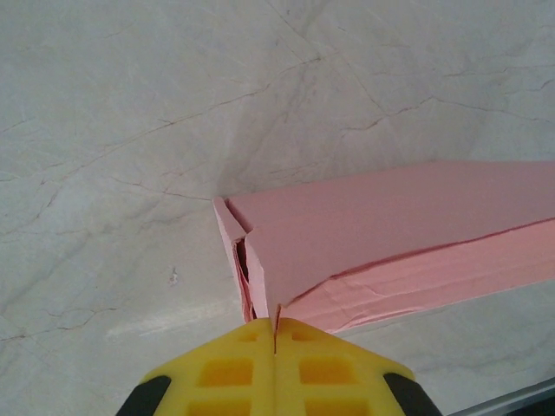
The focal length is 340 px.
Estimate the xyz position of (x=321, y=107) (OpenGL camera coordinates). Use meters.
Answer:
(0.030, 0.063, -0.210)

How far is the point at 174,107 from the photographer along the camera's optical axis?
192mm

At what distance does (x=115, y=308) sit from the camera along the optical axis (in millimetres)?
202

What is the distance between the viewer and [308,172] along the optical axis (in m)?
0.215

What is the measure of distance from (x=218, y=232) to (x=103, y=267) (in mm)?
69

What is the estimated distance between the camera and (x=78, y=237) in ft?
0.628

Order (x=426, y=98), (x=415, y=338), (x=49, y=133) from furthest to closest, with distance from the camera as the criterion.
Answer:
(x=415, y=338)
(x=426, y=98)
(x=49, y=133)

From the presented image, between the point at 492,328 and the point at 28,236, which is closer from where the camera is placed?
the point at 28,236

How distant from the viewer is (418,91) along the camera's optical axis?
0.223 meters

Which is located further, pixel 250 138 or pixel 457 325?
pixel 457 325

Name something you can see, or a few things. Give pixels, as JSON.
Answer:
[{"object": "paper box", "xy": [390, 234]}]

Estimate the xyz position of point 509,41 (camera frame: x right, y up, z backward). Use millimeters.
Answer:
(163, 116, -232)

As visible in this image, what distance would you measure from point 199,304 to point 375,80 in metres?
0.180

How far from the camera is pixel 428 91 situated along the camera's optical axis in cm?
22.4

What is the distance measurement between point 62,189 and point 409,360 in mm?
261

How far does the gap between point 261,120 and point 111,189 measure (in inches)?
3.74

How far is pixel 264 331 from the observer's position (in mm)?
81

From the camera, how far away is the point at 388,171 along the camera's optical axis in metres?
0.219
